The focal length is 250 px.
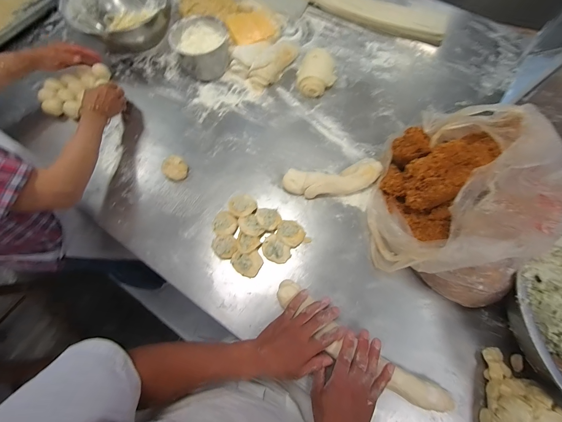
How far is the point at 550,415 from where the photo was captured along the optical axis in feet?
1.283

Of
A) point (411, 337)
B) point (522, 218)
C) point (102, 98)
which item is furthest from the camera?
point (102, 98)

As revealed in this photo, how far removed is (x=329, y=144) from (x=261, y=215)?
26.4 centimetres

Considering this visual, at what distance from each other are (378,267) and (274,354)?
273mm

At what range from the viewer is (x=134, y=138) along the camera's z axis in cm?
68.6

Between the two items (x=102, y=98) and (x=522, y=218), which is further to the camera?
(x=102, y=98)

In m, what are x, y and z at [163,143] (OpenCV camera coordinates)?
(-0.317, -0.180, 0.684)

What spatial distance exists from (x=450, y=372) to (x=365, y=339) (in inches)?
6.83

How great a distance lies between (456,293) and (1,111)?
118.3 centimetres

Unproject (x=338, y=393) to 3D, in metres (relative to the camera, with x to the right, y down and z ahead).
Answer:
(0.097, 0.309, 0.430)

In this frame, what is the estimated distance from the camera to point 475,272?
0.442m

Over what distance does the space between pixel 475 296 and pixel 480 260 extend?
3.25 inches

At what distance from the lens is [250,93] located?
0.726 meters

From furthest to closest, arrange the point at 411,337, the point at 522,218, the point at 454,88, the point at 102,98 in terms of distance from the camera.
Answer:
the point at 454,88, the point at 102,98, the point at 411,337, the point at 522,218

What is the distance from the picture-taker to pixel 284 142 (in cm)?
66.8

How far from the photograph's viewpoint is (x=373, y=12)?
0.880 meters

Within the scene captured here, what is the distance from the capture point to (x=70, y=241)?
68.9cm

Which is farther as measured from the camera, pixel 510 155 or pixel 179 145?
pixel 179 145

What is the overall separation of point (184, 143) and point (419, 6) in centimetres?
96.6

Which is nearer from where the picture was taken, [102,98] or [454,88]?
[102,98]

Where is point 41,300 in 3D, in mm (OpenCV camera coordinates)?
(-1321, 493, 1401)

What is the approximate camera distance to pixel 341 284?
0.540 metres

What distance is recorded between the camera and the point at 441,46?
0.790m
